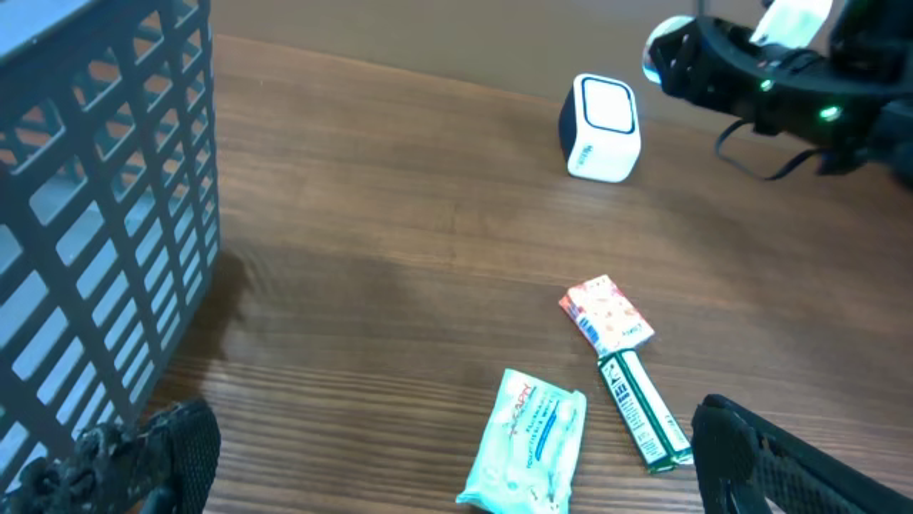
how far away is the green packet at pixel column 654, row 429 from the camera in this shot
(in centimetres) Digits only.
36.2
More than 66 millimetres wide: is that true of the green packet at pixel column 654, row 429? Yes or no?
no
